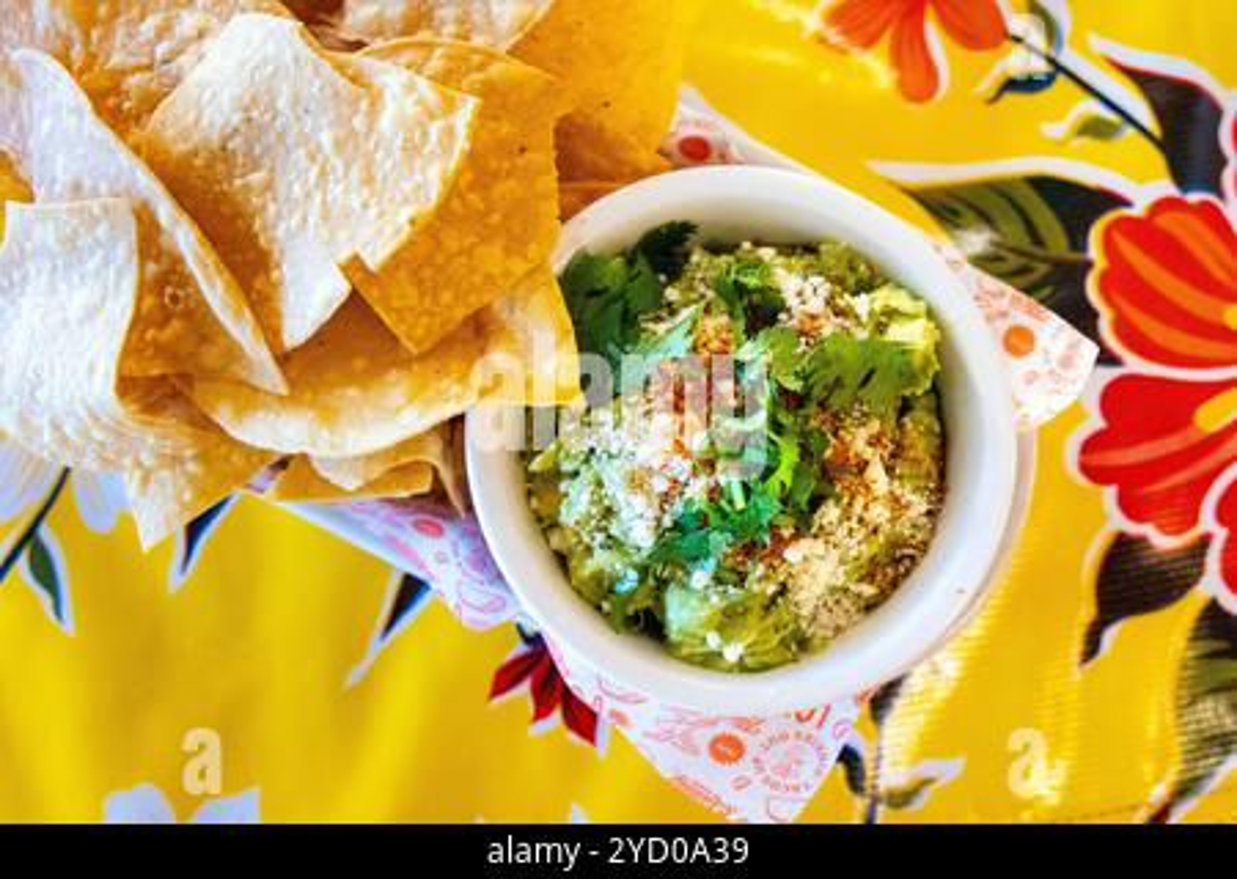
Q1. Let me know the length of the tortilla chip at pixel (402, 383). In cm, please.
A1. Looks like 7.6 cm.

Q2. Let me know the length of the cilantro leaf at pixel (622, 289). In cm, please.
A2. Looks like 3.3 cm.

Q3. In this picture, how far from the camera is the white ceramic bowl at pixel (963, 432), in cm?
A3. About 45.1 cm from the camera.

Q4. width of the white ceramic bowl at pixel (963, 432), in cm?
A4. Approximately 11.3 cm.

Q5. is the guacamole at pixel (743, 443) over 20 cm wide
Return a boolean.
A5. false

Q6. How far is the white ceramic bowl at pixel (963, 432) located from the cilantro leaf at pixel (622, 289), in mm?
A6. About 78 mm, straight-line.

